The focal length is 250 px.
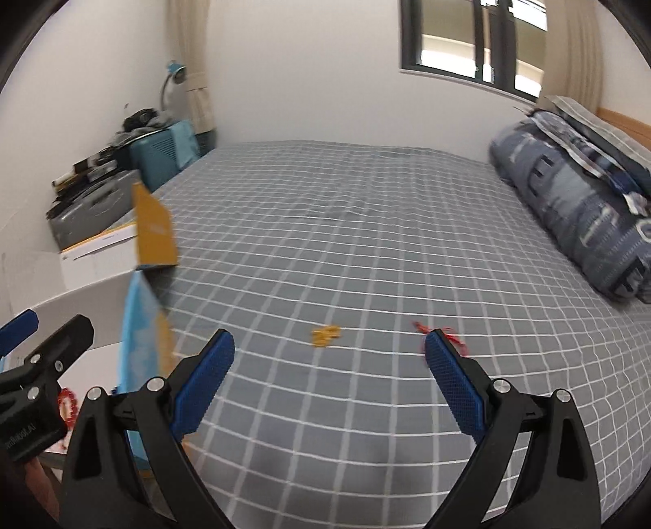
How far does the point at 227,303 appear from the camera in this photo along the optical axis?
371 mm

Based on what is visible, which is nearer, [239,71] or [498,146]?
[498,146]

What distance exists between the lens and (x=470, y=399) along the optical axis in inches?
2.60

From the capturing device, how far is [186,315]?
1.127ft

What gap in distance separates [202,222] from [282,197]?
0.818ft

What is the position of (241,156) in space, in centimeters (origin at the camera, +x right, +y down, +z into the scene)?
(-41.3, -49.1, 100.8)

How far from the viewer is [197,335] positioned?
0.314 meters

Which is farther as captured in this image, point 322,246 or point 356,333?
point 322,246

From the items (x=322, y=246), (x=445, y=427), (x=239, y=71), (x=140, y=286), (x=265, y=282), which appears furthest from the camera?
(x=239, y=71)

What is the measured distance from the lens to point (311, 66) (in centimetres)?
87.4

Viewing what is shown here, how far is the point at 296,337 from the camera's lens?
12.82 inches

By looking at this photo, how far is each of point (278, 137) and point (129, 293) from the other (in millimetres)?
1117

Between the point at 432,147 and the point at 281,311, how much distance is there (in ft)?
3.388

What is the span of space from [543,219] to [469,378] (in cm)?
87.3

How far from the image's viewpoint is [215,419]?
224mm

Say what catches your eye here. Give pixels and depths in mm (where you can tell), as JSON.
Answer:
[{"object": "folded dark blue quilt", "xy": [570, 212]}, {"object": "red bracelet", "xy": [67, 403]}, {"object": "grey checked sheet", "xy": [366, 228], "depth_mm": 580}]

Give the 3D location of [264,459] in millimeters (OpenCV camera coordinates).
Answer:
(-70, 199, 194)

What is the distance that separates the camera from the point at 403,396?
0.255 meters
